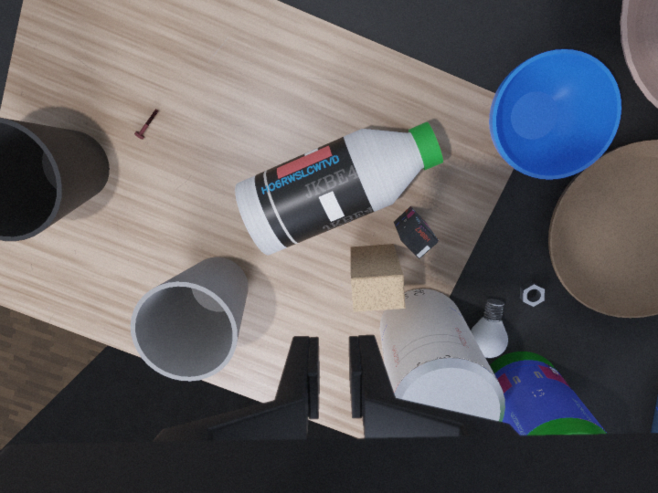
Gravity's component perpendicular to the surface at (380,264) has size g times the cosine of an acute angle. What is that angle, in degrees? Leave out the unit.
90
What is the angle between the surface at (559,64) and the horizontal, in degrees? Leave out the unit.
64
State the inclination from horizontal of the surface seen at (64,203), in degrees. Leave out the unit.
83
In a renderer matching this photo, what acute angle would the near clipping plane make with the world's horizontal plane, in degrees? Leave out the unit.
15
